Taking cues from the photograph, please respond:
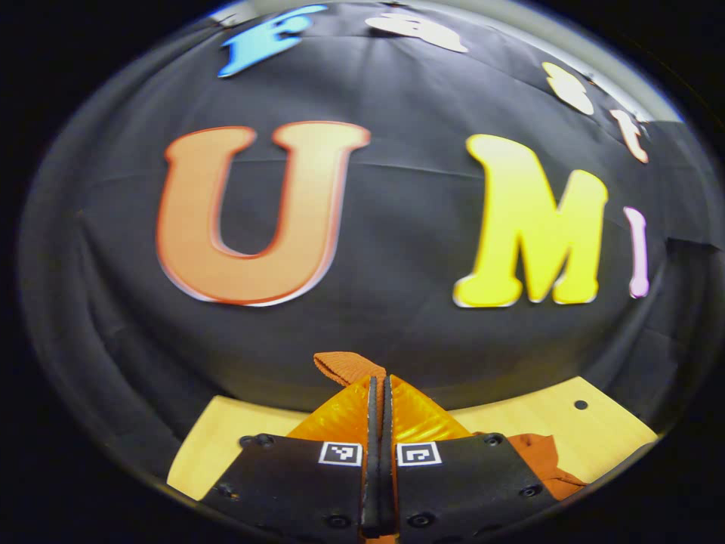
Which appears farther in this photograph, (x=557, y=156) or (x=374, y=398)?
(x=557, y=156)

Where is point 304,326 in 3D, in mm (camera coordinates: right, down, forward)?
(-77, 81, 306)

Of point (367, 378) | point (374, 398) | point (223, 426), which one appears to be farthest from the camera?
point (223, 426)

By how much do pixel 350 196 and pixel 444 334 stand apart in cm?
24.4

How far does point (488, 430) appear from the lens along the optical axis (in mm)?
352

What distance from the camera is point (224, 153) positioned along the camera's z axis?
27.0 centimetres

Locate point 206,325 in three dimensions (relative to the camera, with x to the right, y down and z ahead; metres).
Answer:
(-0.235, 0.087, 0.299)

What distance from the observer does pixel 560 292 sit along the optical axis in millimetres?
301

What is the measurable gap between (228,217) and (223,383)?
353mm

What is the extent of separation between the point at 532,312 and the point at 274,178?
43.8cm

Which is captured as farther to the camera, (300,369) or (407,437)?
(300,369)

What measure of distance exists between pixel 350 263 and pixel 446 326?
163 mm

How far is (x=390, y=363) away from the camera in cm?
32.4

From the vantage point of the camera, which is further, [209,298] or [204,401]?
[204,401]

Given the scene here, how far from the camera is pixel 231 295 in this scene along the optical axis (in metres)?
0.291

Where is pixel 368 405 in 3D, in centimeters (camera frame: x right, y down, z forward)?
(0.1, 7.1, 9.8)

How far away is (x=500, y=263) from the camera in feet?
0.971

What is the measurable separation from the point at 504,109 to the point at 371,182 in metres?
0.291

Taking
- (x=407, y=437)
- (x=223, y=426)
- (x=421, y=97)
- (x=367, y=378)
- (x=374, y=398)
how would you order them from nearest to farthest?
(x=407, y=437) < (x=374, y=398) < (x=367, y=378) < (x=421, y=97) < (x=223, y=426)

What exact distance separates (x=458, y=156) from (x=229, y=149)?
0.326 meters

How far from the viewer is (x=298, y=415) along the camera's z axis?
0.414 metres

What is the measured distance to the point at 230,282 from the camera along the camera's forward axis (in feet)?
0.949

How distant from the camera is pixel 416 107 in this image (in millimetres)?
272
